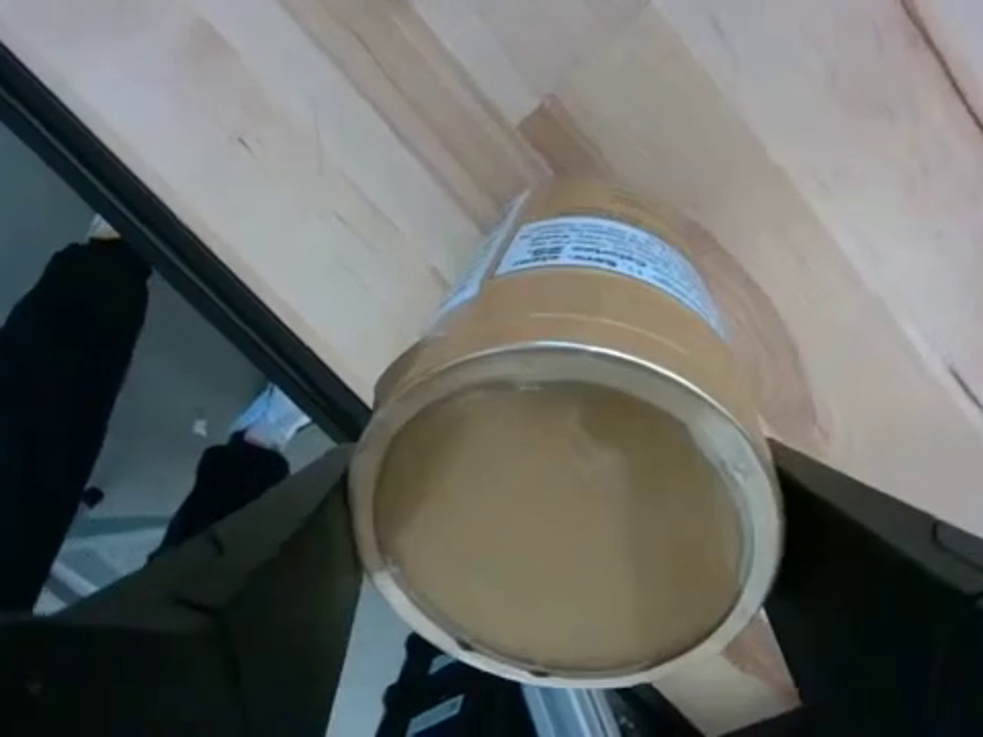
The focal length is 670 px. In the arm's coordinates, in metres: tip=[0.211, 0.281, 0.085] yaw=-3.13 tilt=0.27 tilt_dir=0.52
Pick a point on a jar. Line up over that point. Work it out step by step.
Jar: pixel (566, 461)
Going straight down, the gripper lands at: (564, 476)
Gap right in the image ≈ 0.002 m
Gap up in the image ≈ 0.014 m
Image right, in the arm's axes = (cos(yaw), sin(yaw)) = (cos(-3.13), sin(-3.13)) = (-1.000, -0.012)
Image up, in the arm's axes = (-sin(yaw), cos(yaw)) = (0.012, -1.000)
Move = gap right × image right + gap up × image up = 0.002 × (-1.000, -0.012) + 0.014 × (0.012, -1.000) = (-0.002, -0.014) m
Target = tip + move = (0.211, 0.281) + (-0.002, -0.014) = (0.209, 0.267) m
Length of the move = √((-0.002)² + (-0.014)²) = 0.014 m
Lined up to begin with (within 0.02 m)? 0.014 < 0.02, so yes
